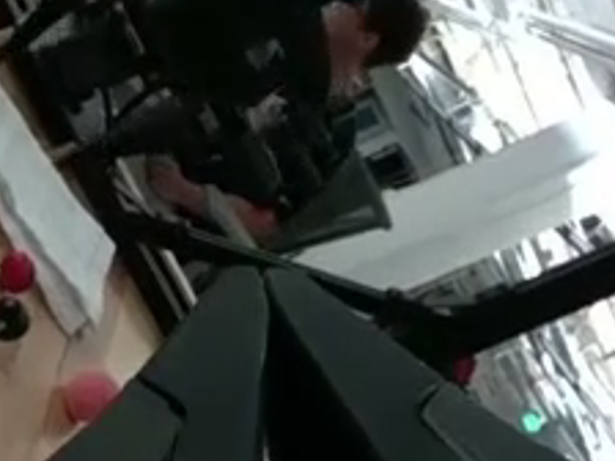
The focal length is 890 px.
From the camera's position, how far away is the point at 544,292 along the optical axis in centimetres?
79.2

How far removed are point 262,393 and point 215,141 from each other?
370 millimetres

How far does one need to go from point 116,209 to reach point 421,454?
70.2 cm

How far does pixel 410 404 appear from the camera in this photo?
73 millimetres

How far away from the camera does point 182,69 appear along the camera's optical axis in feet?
1.353

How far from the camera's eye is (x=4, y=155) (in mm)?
555

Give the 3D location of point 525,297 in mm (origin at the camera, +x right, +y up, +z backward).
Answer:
(183, -55, -795)

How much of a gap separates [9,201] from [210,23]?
0.203m

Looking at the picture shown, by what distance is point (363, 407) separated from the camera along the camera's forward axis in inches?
2.85

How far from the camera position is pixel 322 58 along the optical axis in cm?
41.1

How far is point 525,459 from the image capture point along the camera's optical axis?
6.6 centimetres

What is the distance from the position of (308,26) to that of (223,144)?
0.074m

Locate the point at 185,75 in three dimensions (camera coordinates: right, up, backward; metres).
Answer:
(-0.058, 0.074, -0.414)

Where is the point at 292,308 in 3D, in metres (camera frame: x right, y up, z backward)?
(-0.002, -0.008, -0.093)

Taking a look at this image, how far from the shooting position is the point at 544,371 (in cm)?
493.8

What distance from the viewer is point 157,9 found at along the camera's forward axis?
0.399 m
